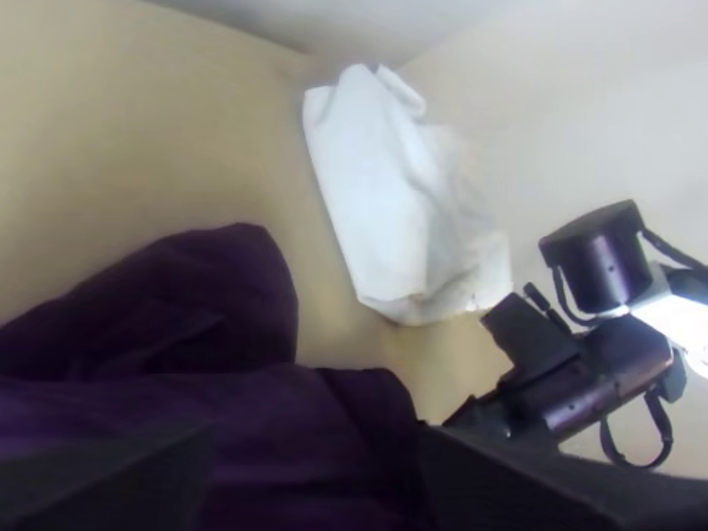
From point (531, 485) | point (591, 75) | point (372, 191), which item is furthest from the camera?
point (591, 75)

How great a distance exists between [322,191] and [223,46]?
149mm

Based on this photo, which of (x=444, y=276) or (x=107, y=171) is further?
(x=444, y=276)

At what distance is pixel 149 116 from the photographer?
0.28 meters

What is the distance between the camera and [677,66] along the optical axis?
3.126ft

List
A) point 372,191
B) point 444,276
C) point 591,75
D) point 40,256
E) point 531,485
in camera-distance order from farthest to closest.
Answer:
point 591,75, point 444,276, point 372,191, point 40,256, point 531,485

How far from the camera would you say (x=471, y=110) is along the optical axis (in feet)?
3.67

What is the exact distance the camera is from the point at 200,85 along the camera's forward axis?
1.091 feet

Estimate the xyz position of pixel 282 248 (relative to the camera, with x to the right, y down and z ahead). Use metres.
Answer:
(-0.050, -0.012, 0.342)

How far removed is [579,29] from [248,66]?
90.8 centimetres

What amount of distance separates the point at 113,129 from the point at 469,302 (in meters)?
0.40

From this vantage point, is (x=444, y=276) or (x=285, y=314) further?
(x=444, y=276)

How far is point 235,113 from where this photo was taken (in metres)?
0.35

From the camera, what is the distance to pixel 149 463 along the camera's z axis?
6.9cm

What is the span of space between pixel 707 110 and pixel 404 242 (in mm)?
1135

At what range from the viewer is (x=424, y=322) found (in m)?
0.47

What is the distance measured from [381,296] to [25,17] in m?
0.33

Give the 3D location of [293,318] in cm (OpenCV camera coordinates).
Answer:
(-3.5, 3.0, 28.2)

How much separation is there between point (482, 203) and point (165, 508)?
1.701 ft

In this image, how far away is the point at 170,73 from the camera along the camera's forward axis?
0.31 m

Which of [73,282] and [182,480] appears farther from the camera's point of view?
[73,282]

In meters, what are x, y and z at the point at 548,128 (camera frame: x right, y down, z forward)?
(0.482, -0.345, 1.124)

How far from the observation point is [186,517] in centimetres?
8.4
